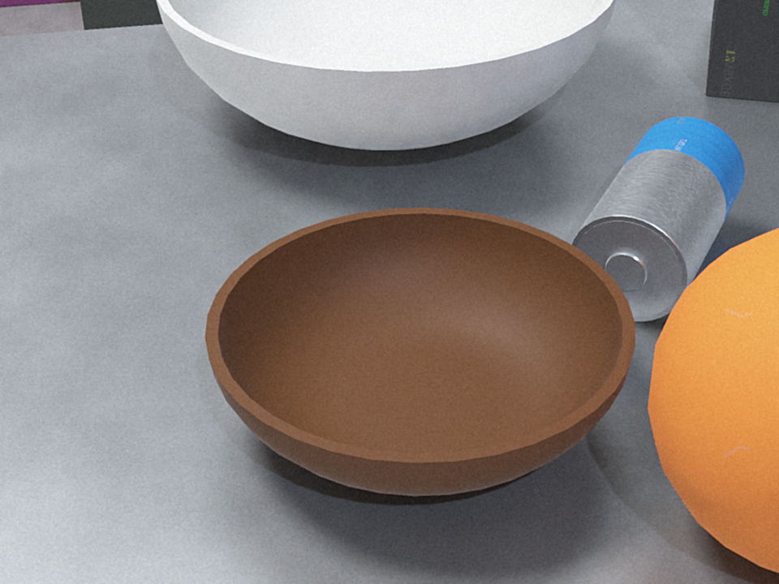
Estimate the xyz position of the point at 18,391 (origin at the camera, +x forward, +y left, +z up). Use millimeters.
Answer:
(354, 95, -26)

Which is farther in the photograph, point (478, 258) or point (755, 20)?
point (755, 20)

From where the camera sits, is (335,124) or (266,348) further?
(335,124)

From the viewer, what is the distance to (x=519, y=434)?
0.331m

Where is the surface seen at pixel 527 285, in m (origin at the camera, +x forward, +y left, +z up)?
(0.363, -0.036, 0.002)

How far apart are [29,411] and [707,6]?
33.0 cm

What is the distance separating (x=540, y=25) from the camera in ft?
1.617

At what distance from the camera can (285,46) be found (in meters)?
0.504

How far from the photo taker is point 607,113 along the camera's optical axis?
47.5 centimetres

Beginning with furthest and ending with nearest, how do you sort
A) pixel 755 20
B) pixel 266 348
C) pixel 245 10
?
pixel 245 10, pixel 755 20, pixel 266 348

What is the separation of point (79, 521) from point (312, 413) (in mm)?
62

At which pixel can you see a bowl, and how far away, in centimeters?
[385,40], 51.4 centimeters

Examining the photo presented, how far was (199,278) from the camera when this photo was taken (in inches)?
15.55

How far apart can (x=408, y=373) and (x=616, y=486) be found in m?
0.061

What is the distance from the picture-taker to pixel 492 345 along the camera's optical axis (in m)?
0.360

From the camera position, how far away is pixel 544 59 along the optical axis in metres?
0.412

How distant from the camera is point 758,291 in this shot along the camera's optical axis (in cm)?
27.0

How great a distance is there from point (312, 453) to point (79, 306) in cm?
11.8
